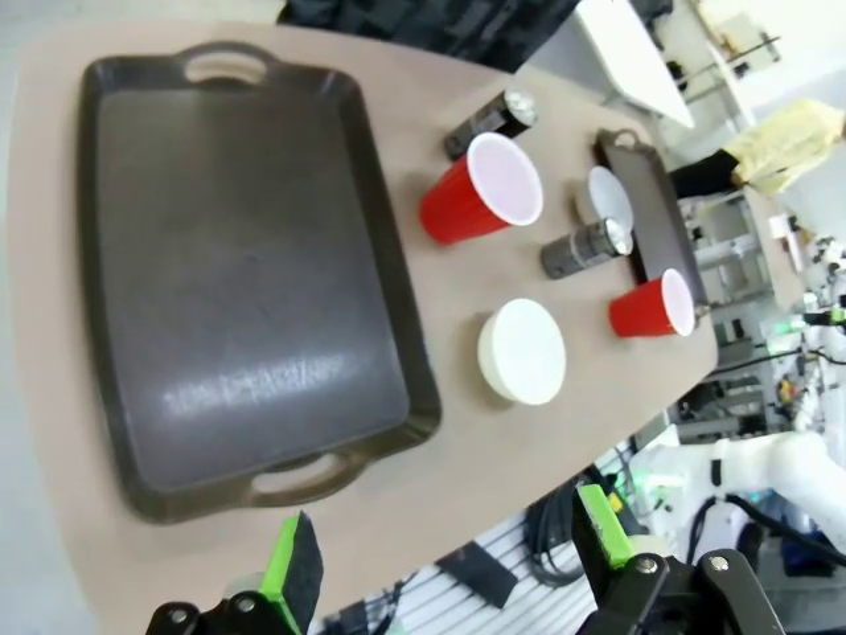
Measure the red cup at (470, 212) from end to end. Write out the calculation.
Actual size ≈ 13.0 cm
Endpoints: (441, 242), (526, 157)
Size in pixels = √((526 − 441)² + (242 − 157)²) = 120 px
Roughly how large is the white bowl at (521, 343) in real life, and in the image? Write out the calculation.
Actual size ≈ 11.7 cm
Endpoints: (521, 299), (521, 402)
Size in pixels = 402 − 299 = 103 px
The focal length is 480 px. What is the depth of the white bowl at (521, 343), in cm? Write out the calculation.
Distance = focal length × actual size / size in pixels = 480 × 11.7 / 103 = 54.5 cm
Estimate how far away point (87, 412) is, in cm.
28.9
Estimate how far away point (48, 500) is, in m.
0.256
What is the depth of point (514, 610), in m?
0.651
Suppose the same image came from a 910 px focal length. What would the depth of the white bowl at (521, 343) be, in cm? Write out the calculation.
Distance = focal length × actual size / size in pixels = 910 × 11.7 / 103 = 103.4 cm
